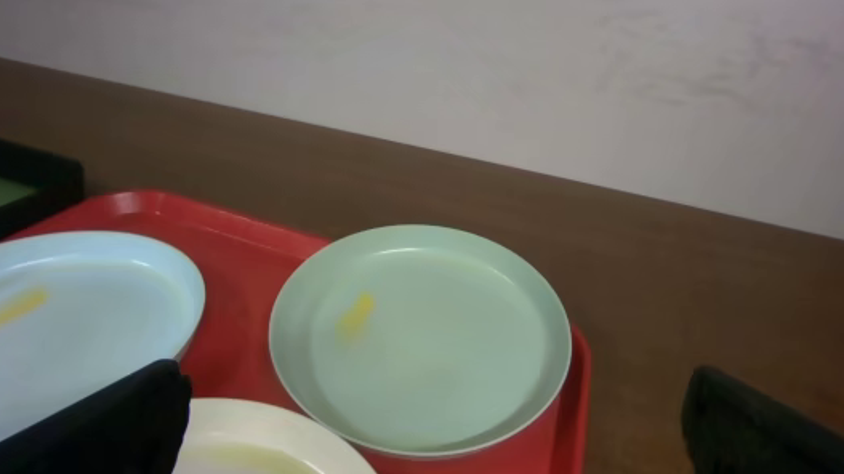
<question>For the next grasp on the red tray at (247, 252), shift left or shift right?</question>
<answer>Looks like left.</answer>
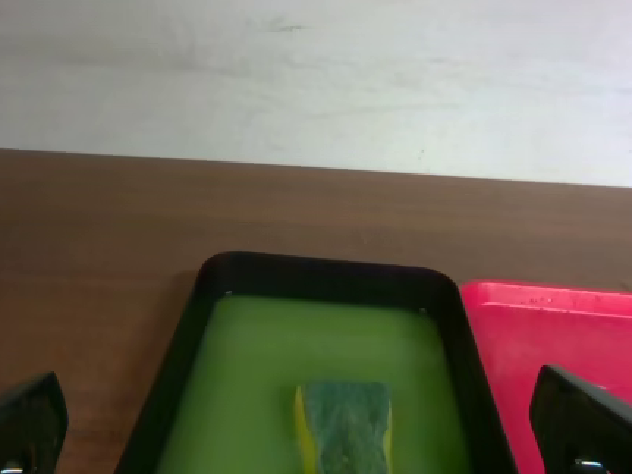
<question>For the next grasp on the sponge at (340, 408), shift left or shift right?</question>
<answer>Looks like right.</answer>
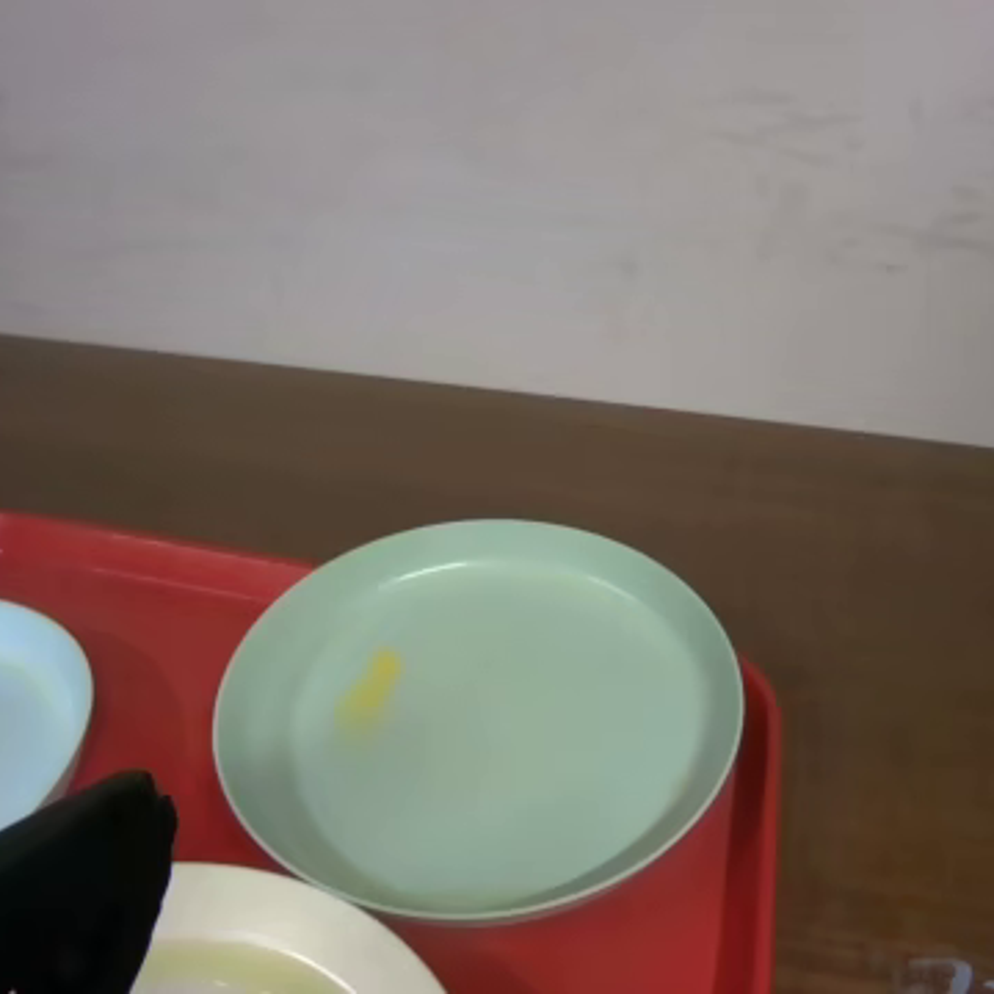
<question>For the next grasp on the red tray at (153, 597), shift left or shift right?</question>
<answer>Looks like left.</answer>
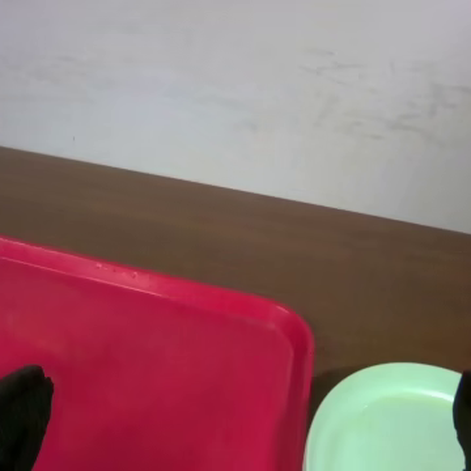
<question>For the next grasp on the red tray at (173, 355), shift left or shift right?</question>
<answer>Looks like left.</answer>
